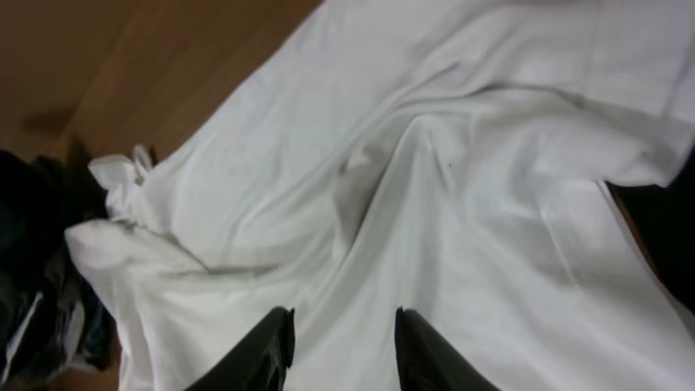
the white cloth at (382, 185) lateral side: Right.
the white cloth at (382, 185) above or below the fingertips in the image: Above.
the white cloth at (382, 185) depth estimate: 8.3 in.
